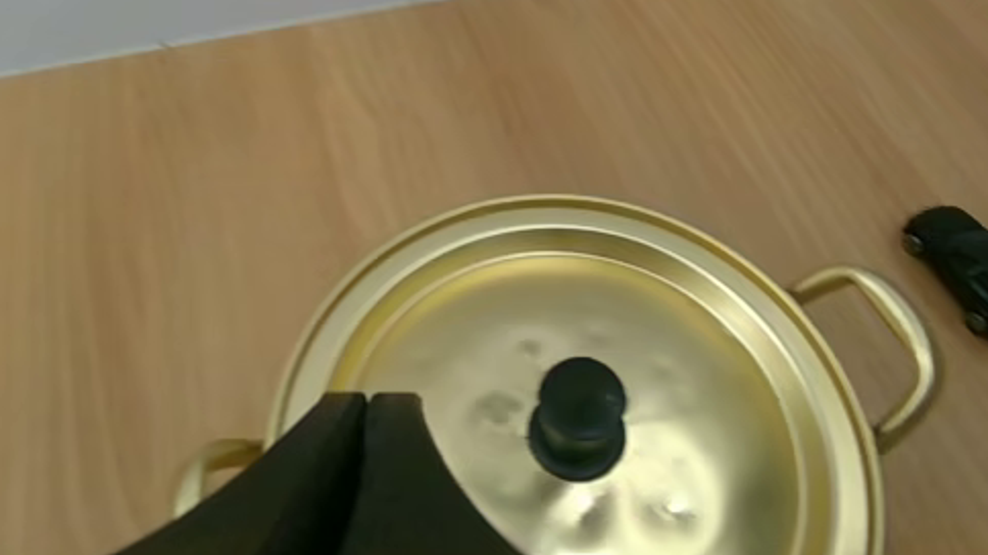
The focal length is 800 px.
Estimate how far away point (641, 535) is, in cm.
20.8
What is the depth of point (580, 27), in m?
0.438
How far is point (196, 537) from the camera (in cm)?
7.5
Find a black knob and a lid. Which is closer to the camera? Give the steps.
Black knob: pixel (576, 425), depth ≈ 20.0 cm
Lid: pixel (644, 415), depth ≈ 22.7 cm
Comparison: 20.0 < 22.7
Answer: black knob
